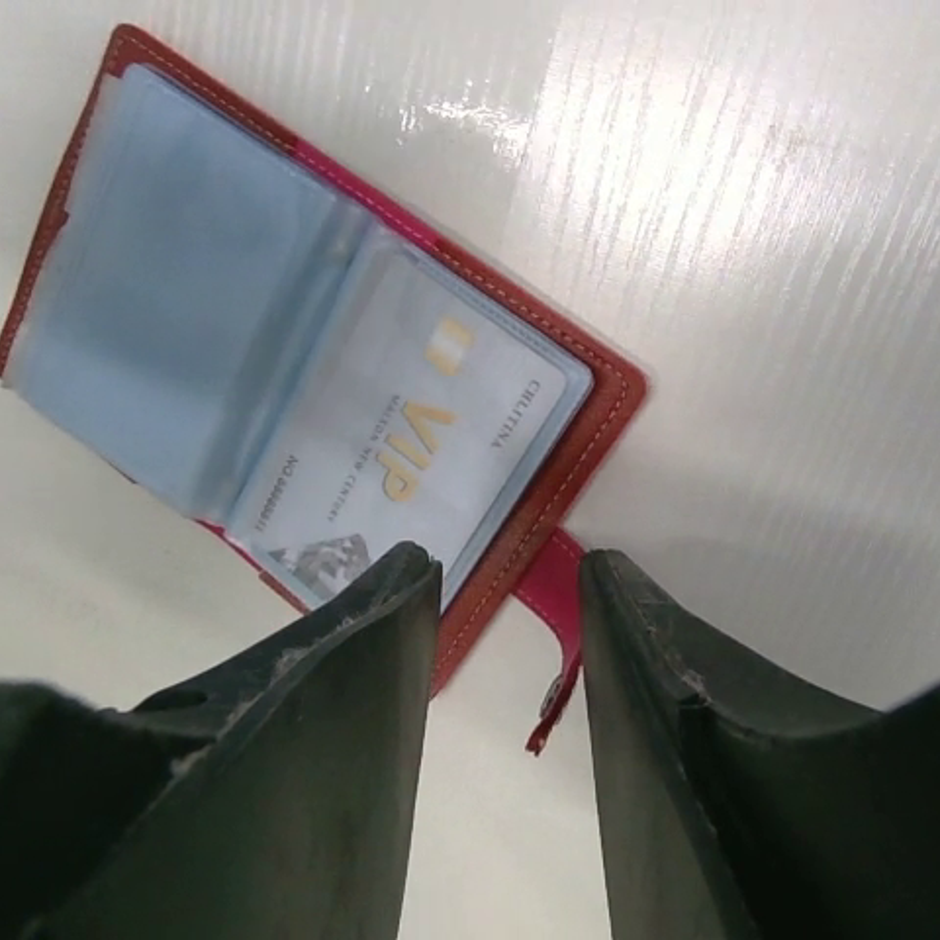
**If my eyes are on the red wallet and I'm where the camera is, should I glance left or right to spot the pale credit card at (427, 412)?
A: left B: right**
A

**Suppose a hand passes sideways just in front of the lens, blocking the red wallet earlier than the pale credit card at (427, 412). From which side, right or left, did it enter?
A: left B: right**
B

